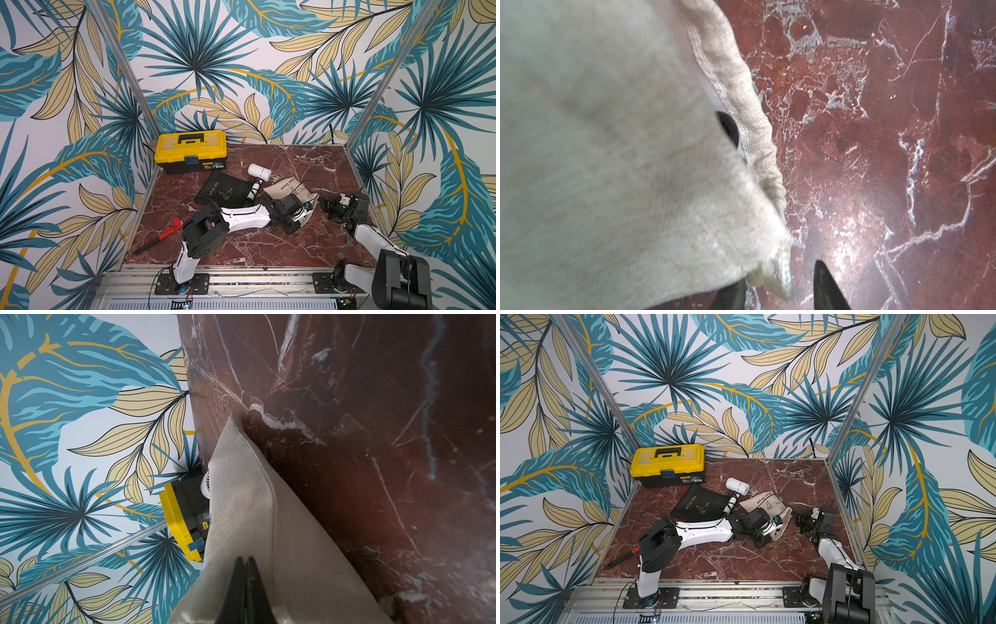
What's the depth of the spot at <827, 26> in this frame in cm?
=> 16.9 centimetres
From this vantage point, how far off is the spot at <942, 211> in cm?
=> 15.1 centimetres
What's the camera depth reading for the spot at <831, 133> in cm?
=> 15.9 centimetres
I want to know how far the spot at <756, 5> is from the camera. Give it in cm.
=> 17.3 centimetres
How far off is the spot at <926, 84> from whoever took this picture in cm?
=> 16.1 centimetres
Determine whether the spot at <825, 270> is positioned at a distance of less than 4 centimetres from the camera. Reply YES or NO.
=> NO
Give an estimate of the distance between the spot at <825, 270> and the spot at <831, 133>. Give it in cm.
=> 9.6 centimetres
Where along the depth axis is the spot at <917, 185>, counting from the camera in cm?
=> 15.3 centimetres
